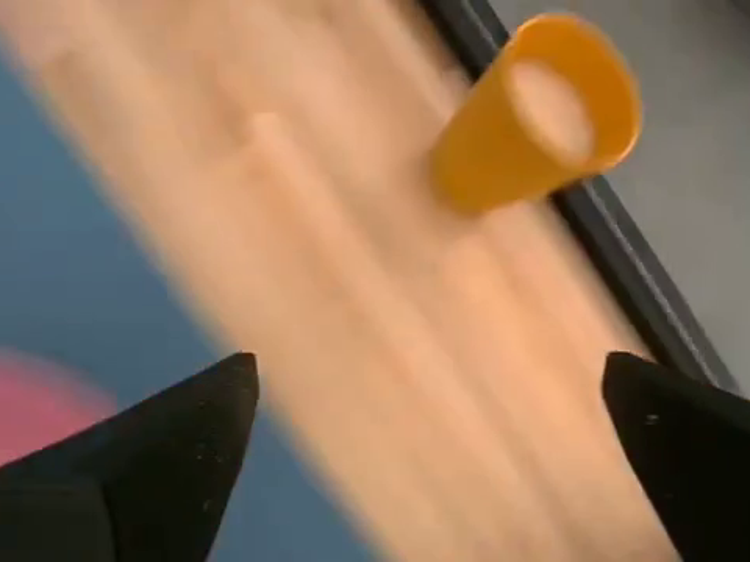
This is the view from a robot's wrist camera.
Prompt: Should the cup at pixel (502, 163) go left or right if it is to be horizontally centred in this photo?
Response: left

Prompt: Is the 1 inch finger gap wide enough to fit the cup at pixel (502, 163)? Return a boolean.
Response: false

